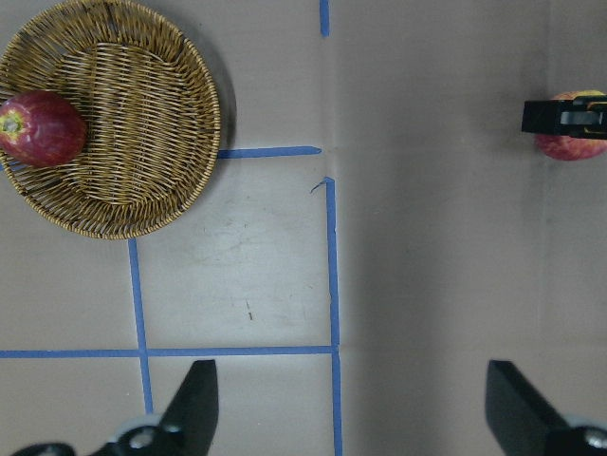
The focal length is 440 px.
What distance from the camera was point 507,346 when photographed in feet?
1.703

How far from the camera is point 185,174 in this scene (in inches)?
19.46

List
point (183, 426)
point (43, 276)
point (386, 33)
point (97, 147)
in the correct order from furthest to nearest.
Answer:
point (43, 276), point (97, 147), point (386, 33), point (183, 426)

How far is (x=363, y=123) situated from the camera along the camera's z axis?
485 mm

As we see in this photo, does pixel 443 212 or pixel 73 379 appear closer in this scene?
pixel 443 212

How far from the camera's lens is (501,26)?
18.11 inches

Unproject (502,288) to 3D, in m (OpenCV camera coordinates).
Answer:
(0.218, 0.070, 0.508)

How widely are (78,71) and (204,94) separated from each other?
148 mm

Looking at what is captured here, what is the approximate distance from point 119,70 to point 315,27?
0.717 feet

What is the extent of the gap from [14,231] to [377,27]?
48.0 centimetres

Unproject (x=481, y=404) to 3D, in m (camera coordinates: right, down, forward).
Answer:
(0.204, 0.213, 0.533)

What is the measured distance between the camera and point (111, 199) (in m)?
0.507

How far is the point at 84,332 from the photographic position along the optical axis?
0.545 meters

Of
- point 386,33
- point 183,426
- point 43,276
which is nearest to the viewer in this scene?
point 183,426

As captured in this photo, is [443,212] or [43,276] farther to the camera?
[43,276]

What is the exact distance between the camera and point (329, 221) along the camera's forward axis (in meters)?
0.506

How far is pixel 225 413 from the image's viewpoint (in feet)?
1.814

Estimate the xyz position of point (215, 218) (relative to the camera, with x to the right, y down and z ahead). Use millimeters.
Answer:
(-111, -11, 512)

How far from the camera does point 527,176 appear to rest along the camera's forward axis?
0.485m

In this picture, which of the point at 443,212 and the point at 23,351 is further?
the point at 23,351

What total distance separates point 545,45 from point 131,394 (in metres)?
0.625

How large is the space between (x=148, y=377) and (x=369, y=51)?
46.5 centimetres

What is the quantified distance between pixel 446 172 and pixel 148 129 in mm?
334
